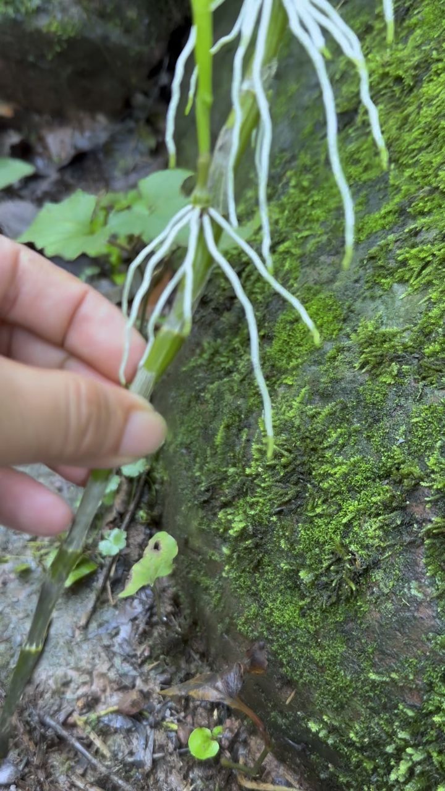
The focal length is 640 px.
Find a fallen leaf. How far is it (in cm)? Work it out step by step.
Pixel: (217, 691)
Edges: (161, 689), (262, 723)
Size in the image = √((262 − 161)² + (723 − 689)²) = 107 px
Physical size ≈ 4.3 cm
Distance from the camera = focal length × physical size / size in the image = 640 × 4.3 / 107 = 25.7 cm
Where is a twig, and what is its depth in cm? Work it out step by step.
Pixel: (111, 559)
Edges: (82, 627), (146, 474)
Size in the image = √((146 − 82)² + (627 − 474)²) = 166 px
Physical size ≈ 8.7 cm
Distance from the camera = focal length × physical size / size in the image = 640 × 8.7 / 166 = 33.5 cm
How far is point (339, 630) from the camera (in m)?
0.240
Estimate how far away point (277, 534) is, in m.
0.263
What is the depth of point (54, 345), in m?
0.304
